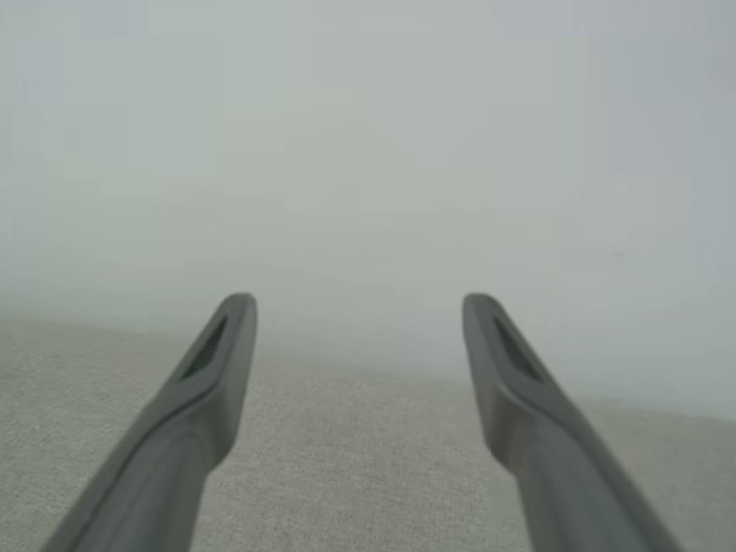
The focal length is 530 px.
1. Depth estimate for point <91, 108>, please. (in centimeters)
63.0 cm
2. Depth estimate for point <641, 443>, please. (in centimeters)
38.3 cm
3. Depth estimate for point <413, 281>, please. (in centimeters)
61.5 cm
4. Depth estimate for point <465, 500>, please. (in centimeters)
31.7 cm
